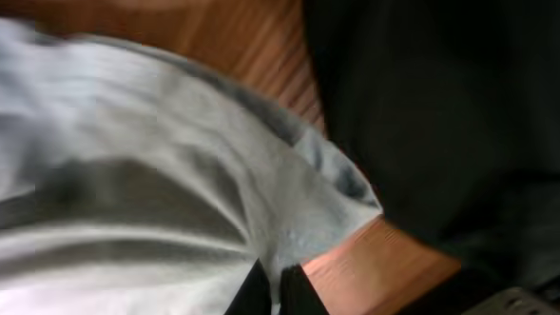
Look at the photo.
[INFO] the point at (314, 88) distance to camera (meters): 0.14
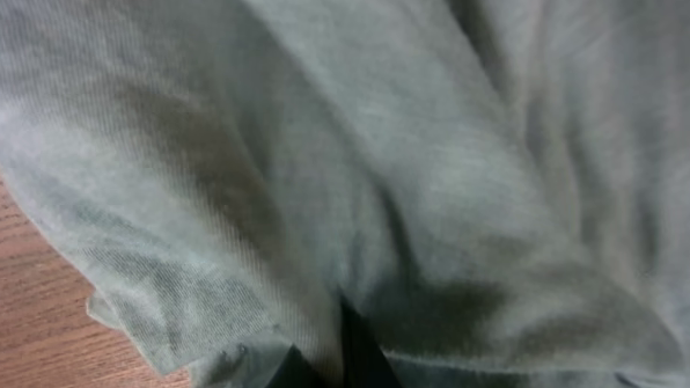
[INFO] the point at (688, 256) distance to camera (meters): 0.10
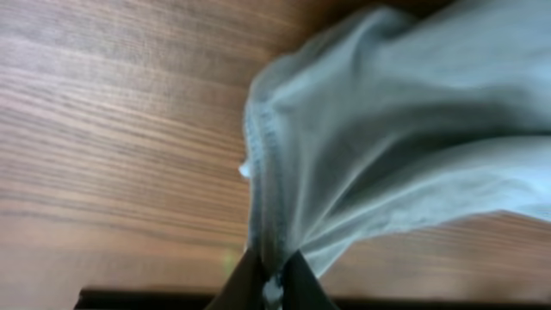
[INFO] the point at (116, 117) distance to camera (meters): 0.14
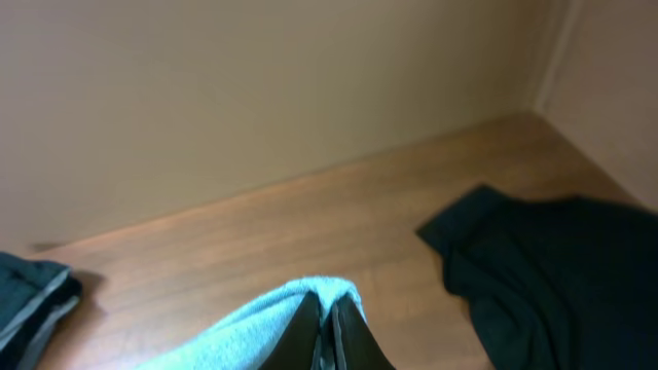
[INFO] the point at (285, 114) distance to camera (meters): 0.67
